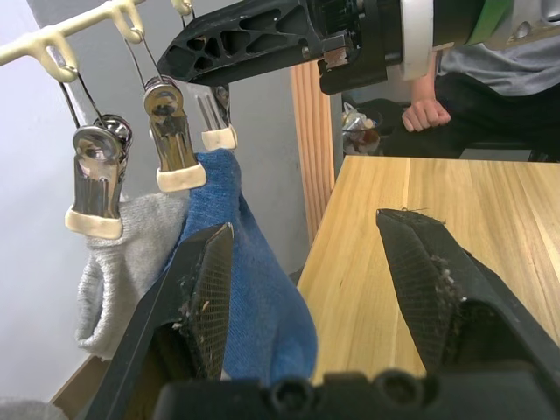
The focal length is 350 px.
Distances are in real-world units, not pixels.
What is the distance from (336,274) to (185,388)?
1.047ft

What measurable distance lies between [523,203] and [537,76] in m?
0.665

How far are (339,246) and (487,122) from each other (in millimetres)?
793

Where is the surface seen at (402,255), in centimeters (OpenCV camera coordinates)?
(3.0, 1.2, 8.8)

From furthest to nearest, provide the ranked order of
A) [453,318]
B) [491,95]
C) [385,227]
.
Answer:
[491,95]
[385,227]
[453,318]

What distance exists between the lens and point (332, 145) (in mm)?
450

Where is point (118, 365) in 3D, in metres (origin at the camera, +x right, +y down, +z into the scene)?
(-0.029, 0.028, 0.060)

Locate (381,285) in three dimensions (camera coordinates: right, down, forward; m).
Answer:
(0.098, 0.078, 0.349)

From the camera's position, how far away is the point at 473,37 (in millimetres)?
143

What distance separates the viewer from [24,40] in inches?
4.44

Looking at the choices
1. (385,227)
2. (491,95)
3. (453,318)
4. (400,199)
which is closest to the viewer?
(453,318)

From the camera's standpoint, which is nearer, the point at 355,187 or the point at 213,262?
the point at 213,262

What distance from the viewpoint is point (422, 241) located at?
7.8 cm

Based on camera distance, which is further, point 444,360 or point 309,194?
point 309,194

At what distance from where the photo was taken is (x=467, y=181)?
46.0 cm

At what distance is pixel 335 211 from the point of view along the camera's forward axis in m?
0.446

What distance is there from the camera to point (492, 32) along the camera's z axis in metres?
0.142

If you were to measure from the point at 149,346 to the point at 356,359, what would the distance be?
0.871 ft

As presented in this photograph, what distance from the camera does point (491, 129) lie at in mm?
950

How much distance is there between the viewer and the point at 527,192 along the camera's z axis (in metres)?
0.424

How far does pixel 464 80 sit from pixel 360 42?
0.973m

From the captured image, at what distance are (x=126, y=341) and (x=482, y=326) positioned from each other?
2.61 inches

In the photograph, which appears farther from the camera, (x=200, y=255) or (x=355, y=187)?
(x=355, y=187)
